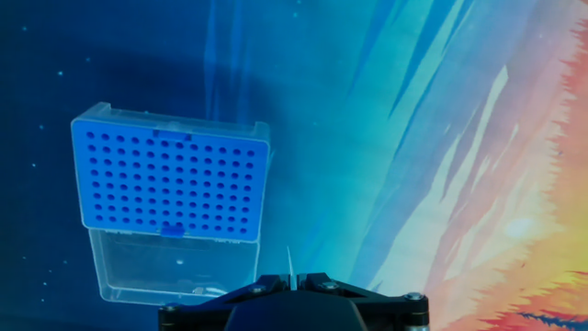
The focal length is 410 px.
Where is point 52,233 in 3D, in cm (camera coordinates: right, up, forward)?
(-19.7, -5.0, 33.5)

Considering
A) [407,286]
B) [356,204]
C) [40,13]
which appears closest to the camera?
[40,13]

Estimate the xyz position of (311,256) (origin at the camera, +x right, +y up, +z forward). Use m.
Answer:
(0.012, -0.072, 0.354)

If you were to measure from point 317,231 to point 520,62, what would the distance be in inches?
7.55

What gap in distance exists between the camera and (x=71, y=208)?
325 millimetres

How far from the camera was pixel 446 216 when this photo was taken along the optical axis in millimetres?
339

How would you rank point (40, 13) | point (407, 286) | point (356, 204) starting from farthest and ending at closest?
point (407, 286), point (356, 204), point (40, 13)

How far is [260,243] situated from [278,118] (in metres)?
0.112

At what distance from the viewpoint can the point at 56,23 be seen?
26.1 cm

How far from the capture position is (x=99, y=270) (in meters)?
0.342

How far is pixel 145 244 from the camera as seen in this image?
1.102 ft

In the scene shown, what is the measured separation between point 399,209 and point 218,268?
159 mm

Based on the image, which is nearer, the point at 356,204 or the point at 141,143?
the point at 141,143

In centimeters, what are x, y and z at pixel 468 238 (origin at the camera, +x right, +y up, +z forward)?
(14.4, -5.7, 35.1)

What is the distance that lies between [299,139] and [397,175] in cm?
8.2

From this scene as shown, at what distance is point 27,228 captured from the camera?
1.091 ft

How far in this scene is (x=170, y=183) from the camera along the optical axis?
27.8cm

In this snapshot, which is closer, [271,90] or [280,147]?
[271,90]

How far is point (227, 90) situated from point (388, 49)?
0.111 meters

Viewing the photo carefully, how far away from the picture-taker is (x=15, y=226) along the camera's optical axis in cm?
33.2

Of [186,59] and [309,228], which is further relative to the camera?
[309,228]

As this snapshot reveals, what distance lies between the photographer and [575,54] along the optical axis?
0.280 m

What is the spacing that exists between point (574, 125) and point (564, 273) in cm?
14.7
